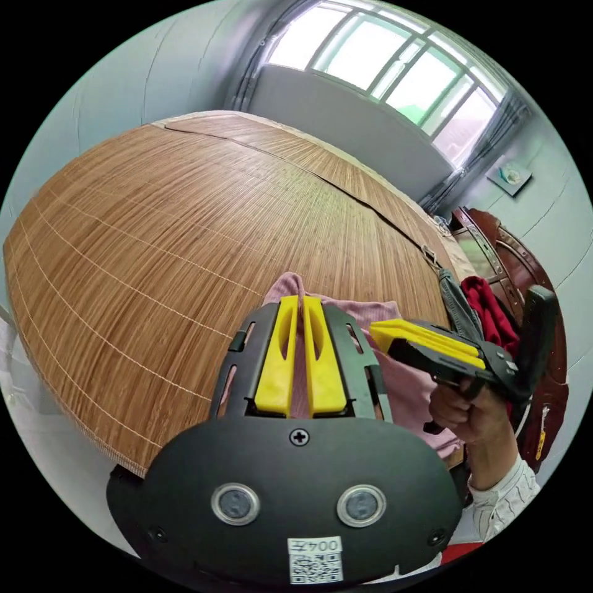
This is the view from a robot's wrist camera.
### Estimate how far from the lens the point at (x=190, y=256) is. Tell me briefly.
Approximately 0.226 m.

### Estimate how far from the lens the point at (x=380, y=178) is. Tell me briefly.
Around 1.107 m.

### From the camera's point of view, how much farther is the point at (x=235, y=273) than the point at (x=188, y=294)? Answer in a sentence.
My estimate is 0.043 m.

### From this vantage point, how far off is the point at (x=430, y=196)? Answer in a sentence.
That's 1.596 m.

